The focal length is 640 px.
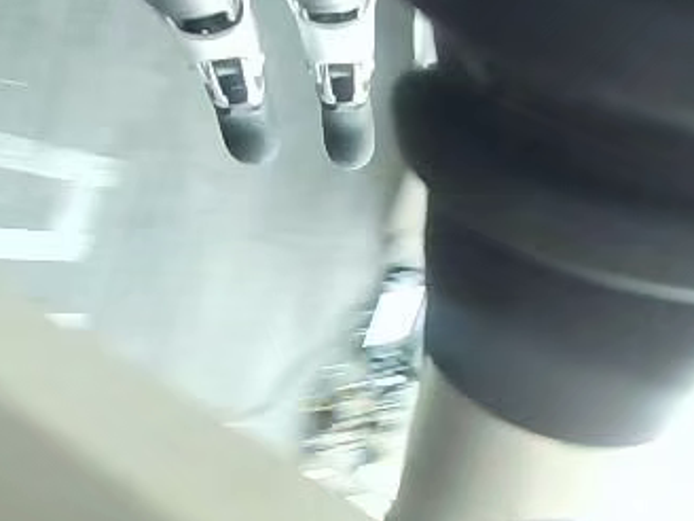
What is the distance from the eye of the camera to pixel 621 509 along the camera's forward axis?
79mm

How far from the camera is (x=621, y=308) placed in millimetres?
59

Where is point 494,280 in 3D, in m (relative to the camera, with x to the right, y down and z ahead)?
(0.015, 0.002, 0.066)

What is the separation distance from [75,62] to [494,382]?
0.798 metres

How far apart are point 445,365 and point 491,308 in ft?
0.034

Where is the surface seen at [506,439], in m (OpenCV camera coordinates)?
(0.016, 0.018, 0.066)

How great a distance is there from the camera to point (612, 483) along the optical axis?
65 millimetres

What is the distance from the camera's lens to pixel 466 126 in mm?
60

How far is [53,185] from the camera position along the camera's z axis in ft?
2.641

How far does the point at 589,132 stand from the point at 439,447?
38 millimetres

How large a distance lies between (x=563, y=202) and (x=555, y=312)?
0.012 meters

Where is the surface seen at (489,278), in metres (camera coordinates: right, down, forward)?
(0.015, 0.002, 0.066)

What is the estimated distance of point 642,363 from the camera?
5.9 cm

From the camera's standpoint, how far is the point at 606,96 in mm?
50

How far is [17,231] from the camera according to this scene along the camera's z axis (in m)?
0.798

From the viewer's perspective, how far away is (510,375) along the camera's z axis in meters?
0.064

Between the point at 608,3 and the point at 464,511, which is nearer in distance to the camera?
the point at 608,3
